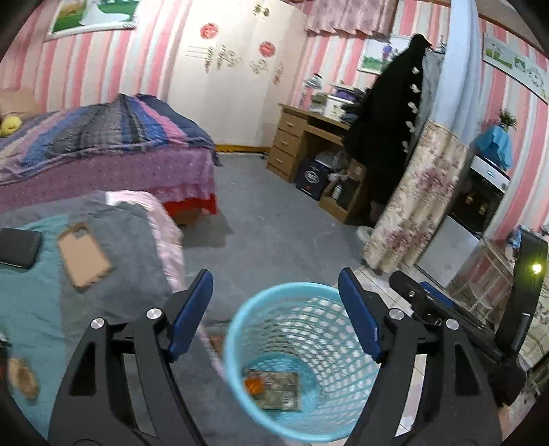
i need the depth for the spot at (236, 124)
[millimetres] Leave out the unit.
2327
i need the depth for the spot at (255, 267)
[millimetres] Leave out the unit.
1028
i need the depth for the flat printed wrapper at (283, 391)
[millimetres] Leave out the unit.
334
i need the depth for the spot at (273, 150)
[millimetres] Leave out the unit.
2185
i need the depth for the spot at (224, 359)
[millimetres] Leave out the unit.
198
